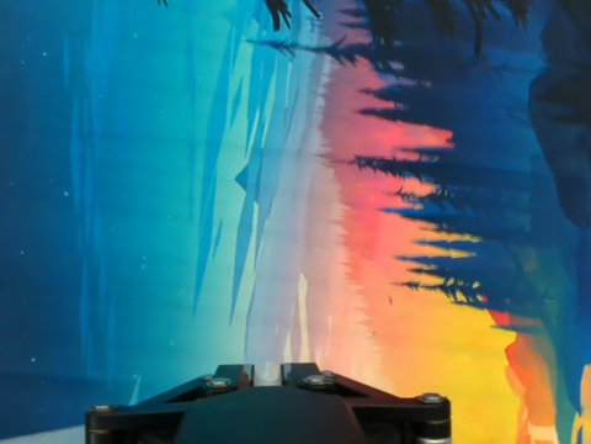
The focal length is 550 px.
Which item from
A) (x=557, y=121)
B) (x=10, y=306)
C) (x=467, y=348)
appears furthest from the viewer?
(x=557, y=121)

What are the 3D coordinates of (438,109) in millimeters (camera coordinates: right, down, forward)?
(143, -112, 565)

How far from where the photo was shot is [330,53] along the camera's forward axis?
0.556 metres

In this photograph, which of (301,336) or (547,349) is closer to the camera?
(301,336)

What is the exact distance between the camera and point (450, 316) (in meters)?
0.540

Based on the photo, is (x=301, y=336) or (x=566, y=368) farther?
(x=566, y=368)

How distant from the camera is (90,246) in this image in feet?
1.636

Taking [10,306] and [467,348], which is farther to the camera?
[467,348]

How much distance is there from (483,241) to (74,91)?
0.416 metres

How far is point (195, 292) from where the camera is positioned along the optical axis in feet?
1.664

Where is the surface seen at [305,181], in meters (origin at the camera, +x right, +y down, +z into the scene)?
(0.010, -0.038, 0.535)

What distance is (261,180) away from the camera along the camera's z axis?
1.737 ft

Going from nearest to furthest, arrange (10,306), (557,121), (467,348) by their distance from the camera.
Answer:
(10,306), (467,348), (557,121)

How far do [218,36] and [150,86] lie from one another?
83 millimetres

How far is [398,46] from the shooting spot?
22.35 inches

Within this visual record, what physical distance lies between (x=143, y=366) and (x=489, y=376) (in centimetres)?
32.4

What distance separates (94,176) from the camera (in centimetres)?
50.7

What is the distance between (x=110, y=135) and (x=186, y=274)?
5.84 inches

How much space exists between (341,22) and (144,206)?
266mm

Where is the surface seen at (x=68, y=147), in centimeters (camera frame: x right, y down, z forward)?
(-21.0, -6.9, 50.7)

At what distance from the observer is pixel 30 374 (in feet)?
1.566

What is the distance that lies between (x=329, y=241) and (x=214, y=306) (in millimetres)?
124

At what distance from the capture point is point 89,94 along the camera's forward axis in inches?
20.31
